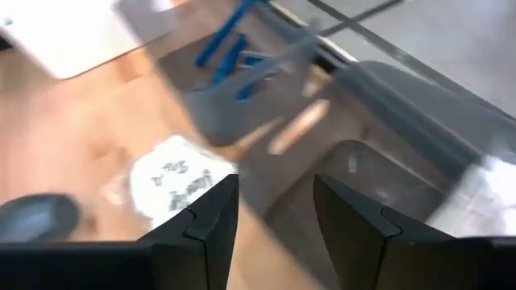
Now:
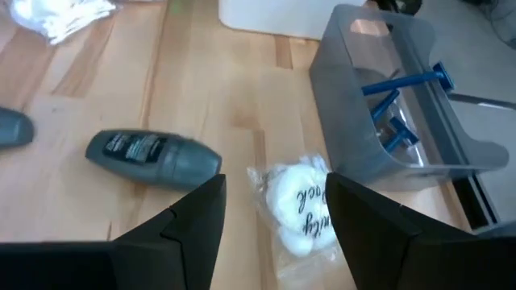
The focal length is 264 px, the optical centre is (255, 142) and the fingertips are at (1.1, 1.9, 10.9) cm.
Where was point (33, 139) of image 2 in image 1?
out of view
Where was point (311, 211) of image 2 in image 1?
[172, 189]
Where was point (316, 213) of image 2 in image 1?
[178, 187]
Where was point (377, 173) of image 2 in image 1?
[205, 113]
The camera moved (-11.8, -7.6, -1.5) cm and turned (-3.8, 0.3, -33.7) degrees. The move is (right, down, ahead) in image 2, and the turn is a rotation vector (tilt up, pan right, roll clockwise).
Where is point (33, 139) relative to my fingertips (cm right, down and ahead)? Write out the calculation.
In image 1: out of view, so can't triangulate
Depth by eye ≈ 22.1 cm
Right of the camera ≈ -18.9 cm
Down from the camera ≈ -0.2 cm
Offset = (right, down, depth) − fingertips = (-18.9, -0.2, 22.1) − (1.1, 1.9, 10.9) = (-20.0, -2.1, 11.2) cm
Between the fingers? no
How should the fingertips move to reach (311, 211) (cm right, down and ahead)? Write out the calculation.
In image 1: (172, 189)
Lens distortion: small
Corrected for the turn = (172, 189) rotated by (3.8, -0.3, 33.7) degrees = (164, 118)
Parallax in x = 164 − 311 = -147 px
Pixels from centre = 164 − 255 = -91 px
Depth = (focal length × move right − pixels from centre × move ahead) / parallax = (264 × (-11.8) − (-91) × (-1.5)) / (-147) = (-3115.2 − 136.5) / (-147) = -3251.7 / (-147) = 22.1 cm
Right of the camera = (x − centre x) × depth / focal length = (311 − 255) × 22.1 / 264 = 4.7 cm
Down from the camera = (y − centre y) × depth / focal length = (211 − 142) × 22.1 / 264 = 5.8 cm
Offset = (right, down, depth) − fingertips = (4.7, 5.8, 22.1) − (1.1, 1.9, 10.9) = (3.6, 3.9, 11.2) cm
Between the fingers? no
